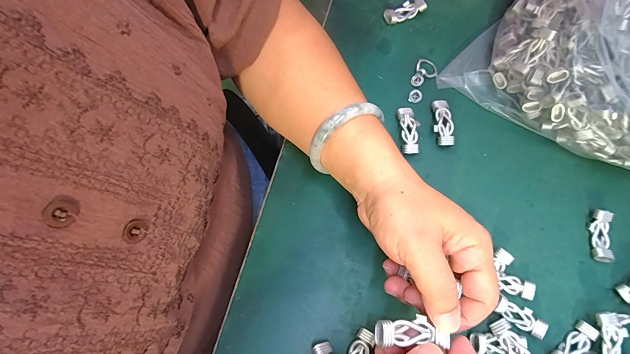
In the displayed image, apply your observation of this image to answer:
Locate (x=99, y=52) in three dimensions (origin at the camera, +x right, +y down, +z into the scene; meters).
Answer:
(-0.102, -0.059, 0.165)

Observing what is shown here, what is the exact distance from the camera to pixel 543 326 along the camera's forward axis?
0.251 m

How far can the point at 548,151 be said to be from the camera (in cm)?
30.6

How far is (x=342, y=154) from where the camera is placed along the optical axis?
0.239m

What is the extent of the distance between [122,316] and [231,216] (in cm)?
14.3

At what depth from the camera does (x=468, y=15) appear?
1.155 feet

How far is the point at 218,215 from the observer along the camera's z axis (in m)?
0.301

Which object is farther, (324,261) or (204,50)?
(324,261)

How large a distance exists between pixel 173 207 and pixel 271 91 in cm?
12.0

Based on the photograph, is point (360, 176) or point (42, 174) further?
point (360, 176)

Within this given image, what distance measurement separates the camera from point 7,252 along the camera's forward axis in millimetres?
149

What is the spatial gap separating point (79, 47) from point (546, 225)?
0.355 m

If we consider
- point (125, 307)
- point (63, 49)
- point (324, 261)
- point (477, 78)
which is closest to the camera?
point (63, 49)

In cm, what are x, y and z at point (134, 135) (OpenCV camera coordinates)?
(-9.4, -2.2, 17.9)

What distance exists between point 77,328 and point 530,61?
375 millimetres

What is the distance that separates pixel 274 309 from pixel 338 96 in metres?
0.176

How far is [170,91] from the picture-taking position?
19.3cm

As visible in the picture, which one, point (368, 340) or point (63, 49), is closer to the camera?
point (63, 49)

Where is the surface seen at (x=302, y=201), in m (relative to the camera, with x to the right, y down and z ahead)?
(-0.011, 0.022, 0.294)

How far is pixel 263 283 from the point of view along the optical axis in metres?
0.273

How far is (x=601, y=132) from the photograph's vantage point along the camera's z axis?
0.269 meters

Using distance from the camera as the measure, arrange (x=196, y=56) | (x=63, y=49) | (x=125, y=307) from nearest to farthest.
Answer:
(x=63, y=49), (x=125, y=307), (x=196, y=56)

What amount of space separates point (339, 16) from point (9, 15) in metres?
0.281
